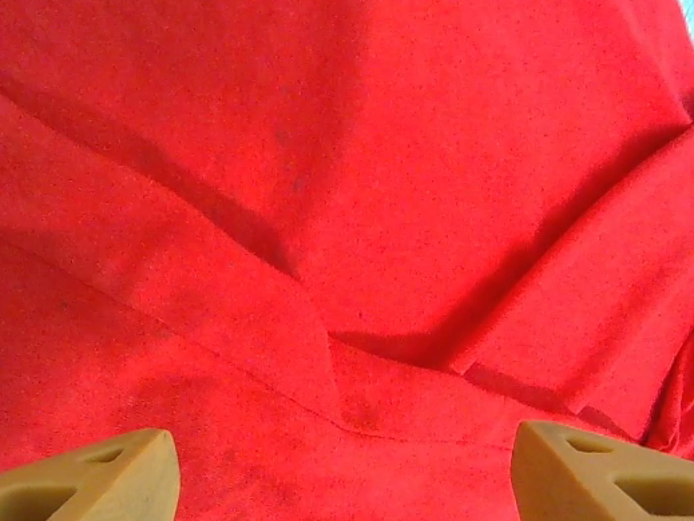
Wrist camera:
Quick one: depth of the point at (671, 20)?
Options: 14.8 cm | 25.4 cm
25.4 cm
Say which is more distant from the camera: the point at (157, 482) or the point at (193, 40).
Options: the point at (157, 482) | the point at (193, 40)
the point at (193, 40)
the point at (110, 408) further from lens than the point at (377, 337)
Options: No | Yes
No
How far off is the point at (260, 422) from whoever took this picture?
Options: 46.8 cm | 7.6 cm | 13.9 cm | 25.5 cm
13.9 cm
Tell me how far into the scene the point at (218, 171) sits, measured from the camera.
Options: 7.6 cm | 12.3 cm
12.3 cm
